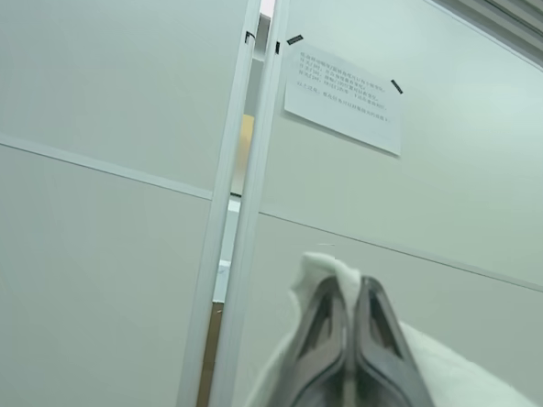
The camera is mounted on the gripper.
The camera depth at the paper notice is 103 centimetres.
The estimated length of the paper notice is 31 centimetres.
